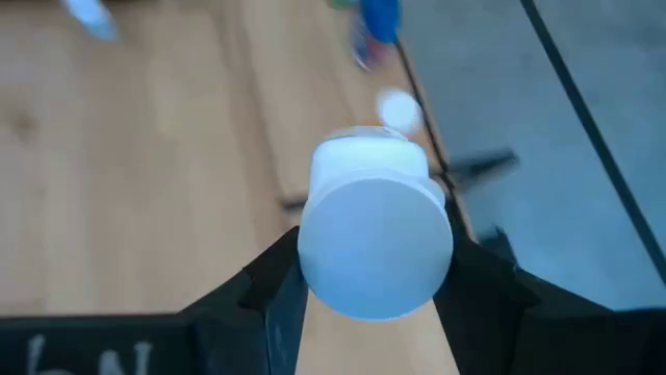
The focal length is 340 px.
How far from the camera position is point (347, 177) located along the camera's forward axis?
0.08m

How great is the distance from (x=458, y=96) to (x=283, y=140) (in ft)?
4.54

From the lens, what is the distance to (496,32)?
1714 millimetres

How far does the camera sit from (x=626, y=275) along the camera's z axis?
4.697 feet

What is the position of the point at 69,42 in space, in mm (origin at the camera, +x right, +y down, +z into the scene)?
(-364, -198, 460)

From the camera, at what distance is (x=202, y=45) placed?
48.5cm

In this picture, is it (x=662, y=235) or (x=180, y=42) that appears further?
(x=662, y=235)

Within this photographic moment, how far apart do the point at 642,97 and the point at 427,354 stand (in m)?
2.08

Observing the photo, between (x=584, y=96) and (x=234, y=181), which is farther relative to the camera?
(x=584, y=96)

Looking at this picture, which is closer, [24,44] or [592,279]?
[24,44]

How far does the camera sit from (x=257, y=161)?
1.463 feet

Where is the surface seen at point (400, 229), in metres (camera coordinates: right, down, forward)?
(0.016, 0.011, 0.080)

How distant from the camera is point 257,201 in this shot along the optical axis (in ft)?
1.42

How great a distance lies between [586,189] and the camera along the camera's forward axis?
152.2cm

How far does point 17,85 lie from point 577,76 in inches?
83.89

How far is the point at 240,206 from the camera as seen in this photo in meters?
0.43

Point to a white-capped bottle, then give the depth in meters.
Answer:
[375, 245], 0.081 meters

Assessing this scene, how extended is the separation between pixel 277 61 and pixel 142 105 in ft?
0.63
